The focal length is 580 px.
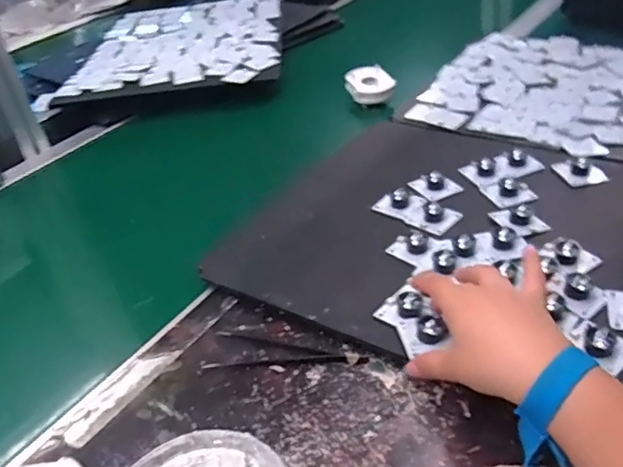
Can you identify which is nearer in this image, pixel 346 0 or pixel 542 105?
pixel 542 105

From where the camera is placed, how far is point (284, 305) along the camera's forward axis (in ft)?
1.687

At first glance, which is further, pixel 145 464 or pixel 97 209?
pixel 97 209

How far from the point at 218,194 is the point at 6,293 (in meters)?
0.342

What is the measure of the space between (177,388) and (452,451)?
220 mm

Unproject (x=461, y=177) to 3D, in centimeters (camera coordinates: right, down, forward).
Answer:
(17.1, -6.3, 65.8)

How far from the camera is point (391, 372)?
451 millimetres

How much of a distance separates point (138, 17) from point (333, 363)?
1.051m

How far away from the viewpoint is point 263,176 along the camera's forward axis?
77.3cm

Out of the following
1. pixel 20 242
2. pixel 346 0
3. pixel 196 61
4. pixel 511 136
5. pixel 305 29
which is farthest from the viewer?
pixel 346 0

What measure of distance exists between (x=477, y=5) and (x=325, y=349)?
2.326 metres

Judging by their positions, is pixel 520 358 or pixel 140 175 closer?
pixel 520 358

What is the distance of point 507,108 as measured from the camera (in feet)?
2.594

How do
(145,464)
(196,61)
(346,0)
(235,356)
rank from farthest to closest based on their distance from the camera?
(346,0)
(196,61)
(235,356)
(145,464)

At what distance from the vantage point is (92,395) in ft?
1.548

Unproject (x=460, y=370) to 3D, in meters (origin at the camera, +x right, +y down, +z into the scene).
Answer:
(0.100, 0.093, 0.384)

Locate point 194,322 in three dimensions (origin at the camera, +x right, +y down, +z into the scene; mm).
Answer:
(-107, 82, 523)

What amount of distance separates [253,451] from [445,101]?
1.939 feet

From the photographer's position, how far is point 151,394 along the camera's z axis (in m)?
0.463

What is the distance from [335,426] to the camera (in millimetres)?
420

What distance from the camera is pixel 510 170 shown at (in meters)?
0.652

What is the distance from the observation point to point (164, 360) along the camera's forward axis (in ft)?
1.612

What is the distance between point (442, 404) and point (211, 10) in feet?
3.464
